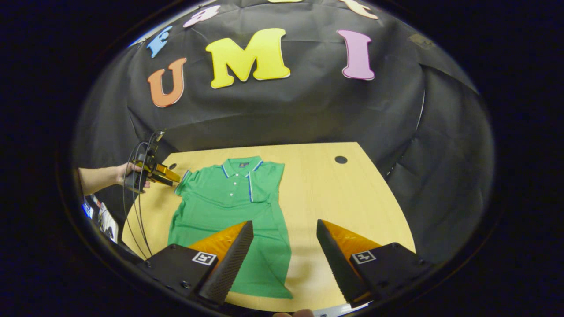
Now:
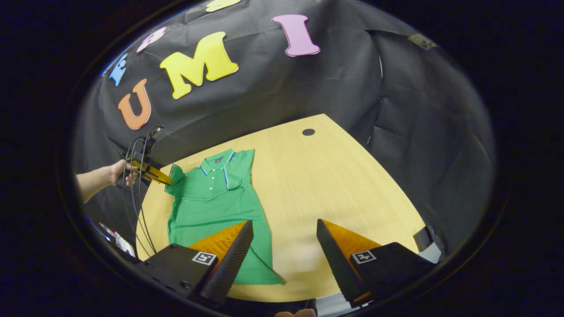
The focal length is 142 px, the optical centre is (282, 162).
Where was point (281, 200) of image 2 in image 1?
[306, 224]
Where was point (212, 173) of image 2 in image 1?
[235, 177]
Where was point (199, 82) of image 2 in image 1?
[244, 78]
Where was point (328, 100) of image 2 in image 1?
[364, 129]
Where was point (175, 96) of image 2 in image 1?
[214, 85]
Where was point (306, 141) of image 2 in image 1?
[337, 168]
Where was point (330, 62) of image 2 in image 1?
[378, 91]
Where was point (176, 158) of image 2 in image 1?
[196, 148]
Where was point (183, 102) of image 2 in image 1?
[220, 93]
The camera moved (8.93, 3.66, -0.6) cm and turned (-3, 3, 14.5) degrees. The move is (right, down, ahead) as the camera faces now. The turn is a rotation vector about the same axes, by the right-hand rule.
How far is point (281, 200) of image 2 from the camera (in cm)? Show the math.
Same point in image 1: (306, 224)
Lens distortion: too large to triangulate
Depth ≈ 35.4 cm
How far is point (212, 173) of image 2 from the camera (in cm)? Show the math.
Same point in image 1: (235, 177)
Lens distortion: too large to triangulate
Depth ≈ 52.0 cm
